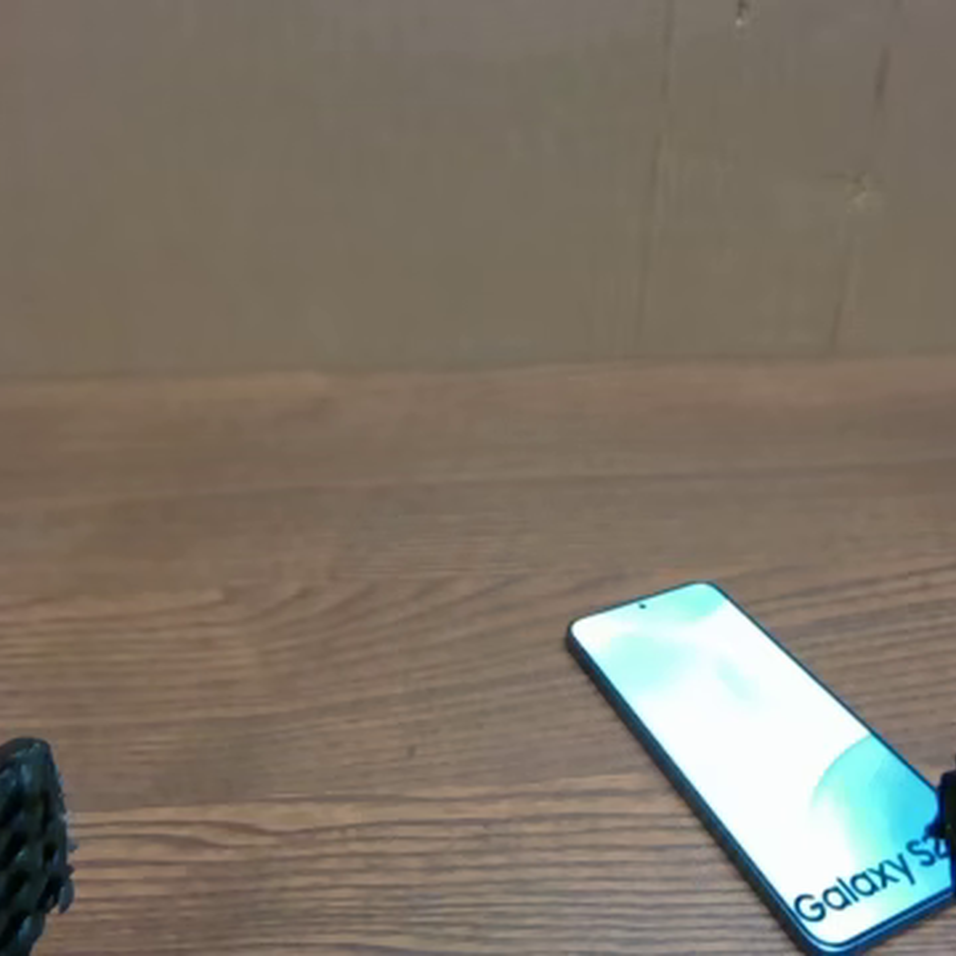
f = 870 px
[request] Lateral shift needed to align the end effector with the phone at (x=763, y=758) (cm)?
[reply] right: 9.8 centimetres
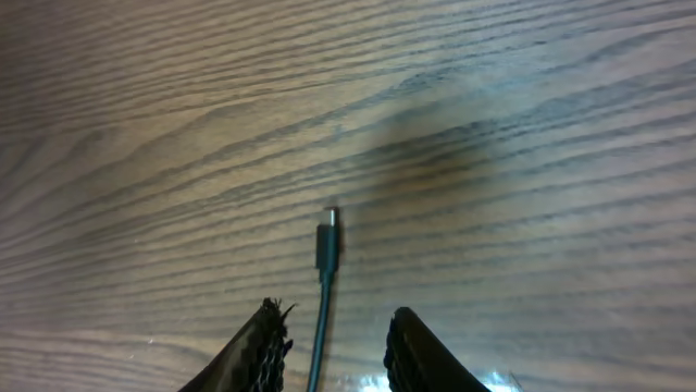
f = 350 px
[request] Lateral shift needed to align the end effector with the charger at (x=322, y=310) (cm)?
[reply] left: 1.1 centimetres
